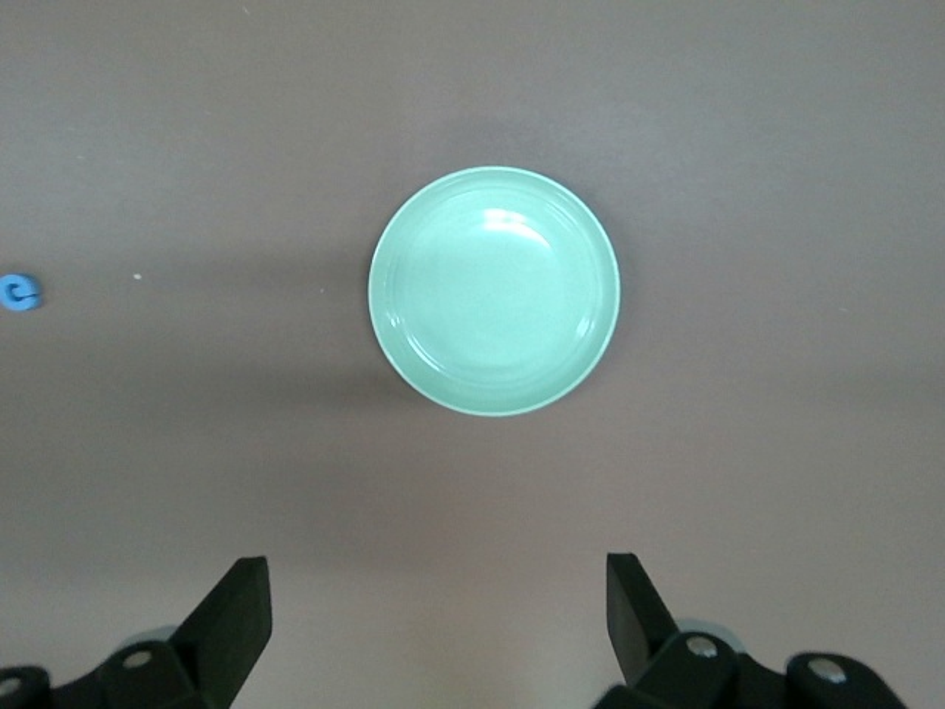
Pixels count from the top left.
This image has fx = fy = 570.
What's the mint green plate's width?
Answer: About 0.199 m.
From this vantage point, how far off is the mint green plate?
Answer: It's about 0.472 m away.
